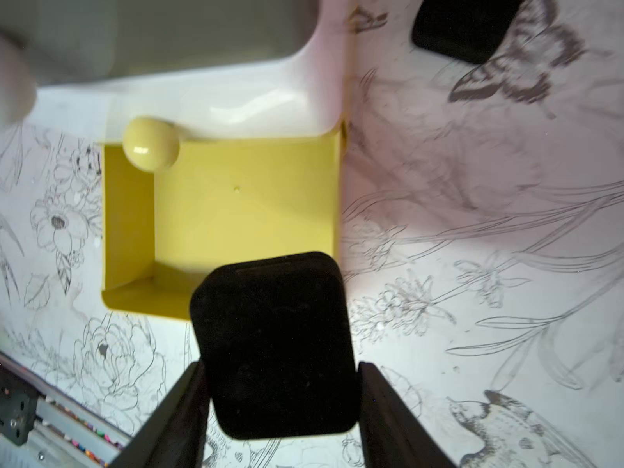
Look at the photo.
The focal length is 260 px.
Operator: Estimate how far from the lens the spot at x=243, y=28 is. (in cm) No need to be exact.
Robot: 7 cm.
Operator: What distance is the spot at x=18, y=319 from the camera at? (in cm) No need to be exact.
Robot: 31 cm.
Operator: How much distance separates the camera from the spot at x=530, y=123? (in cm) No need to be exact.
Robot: 20 cm.
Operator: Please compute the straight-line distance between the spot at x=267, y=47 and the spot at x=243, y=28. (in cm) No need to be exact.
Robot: 1 cm.
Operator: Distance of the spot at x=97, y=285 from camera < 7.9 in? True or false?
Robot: False.
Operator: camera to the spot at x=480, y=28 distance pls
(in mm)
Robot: 181 mm.
